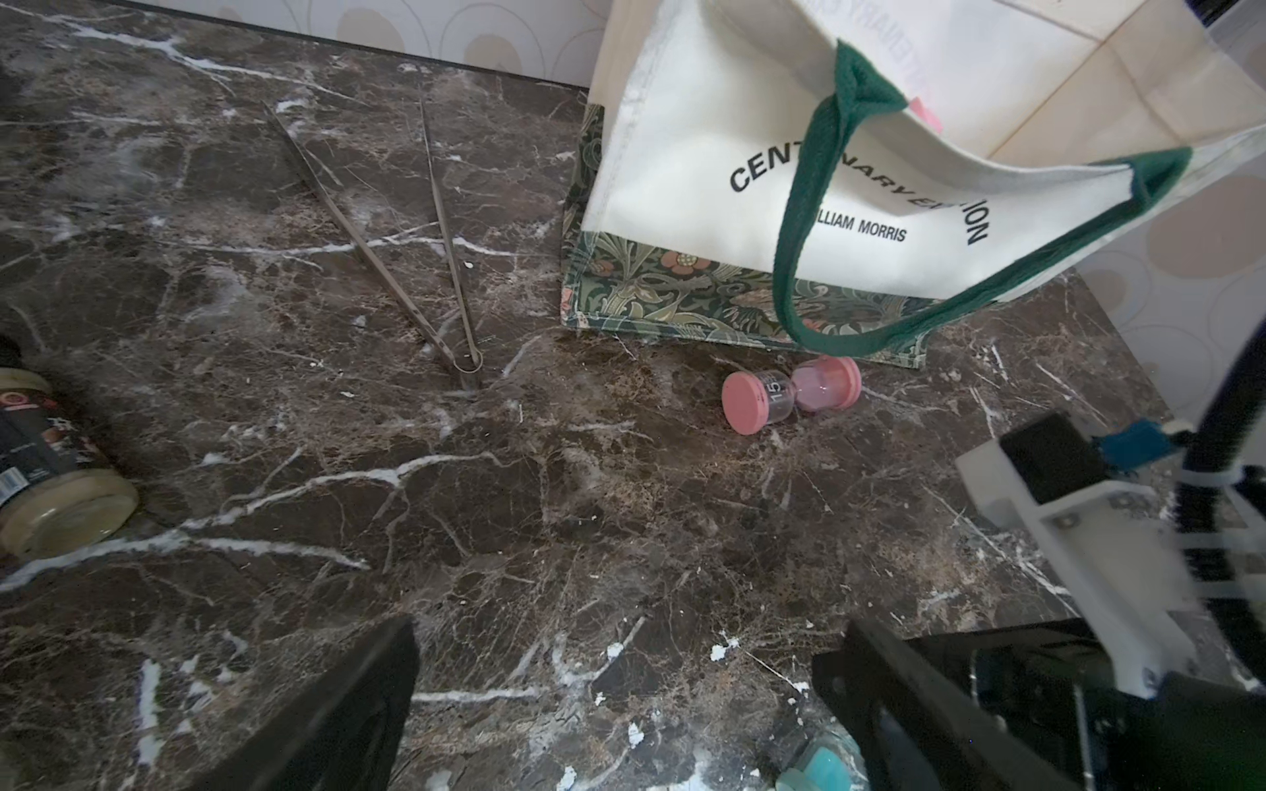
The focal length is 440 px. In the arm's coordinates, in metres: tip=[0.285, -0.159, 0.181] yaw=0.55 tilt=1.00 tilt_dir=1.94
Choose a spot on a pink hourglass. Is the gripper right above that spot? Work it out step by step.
Pink hourglass: pixel (788, 393)
Going straight down, the gripper lands at: (543, 651)
Offset right in the picture ≈ 0.156 m
Offset up in the picture ≈ 0.152 m
Picture right, in the arm's axes = (cos(yaw), sin(yaw)) = (cos(0.55), sin(0.55)) = (0.853, 0.523)
Picture up, in the arm's axes = (-sin(yaw), cos(yaw)) = (-0.523, 0.853)
Move = offset right × picture right + offset up × picture up = 0.156 × (0.853, 0.523) + 0.152 × (-0.523, 0.853) = (0.054, 0.211) m
Goal = tip + move = (0.285, -0.159) + (0.054, 0.211) = (0.339, 0.052) m
Length of the move = √(0.054² + 0.211²) = 0.218 m
Lined up (within 0.02 m)? 0.218 ≥ 0.02, so no
